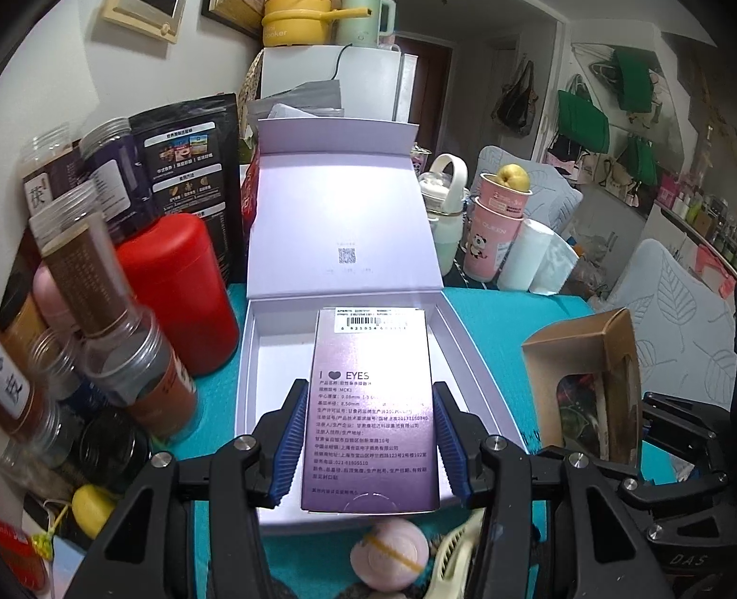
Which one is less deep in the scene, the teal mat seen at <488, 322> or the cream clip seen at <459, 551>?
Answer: the cream clip
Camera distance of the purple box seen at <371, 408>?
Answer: 0.104 meters
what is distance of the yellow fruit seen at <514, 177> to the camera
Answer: 0.366 meters
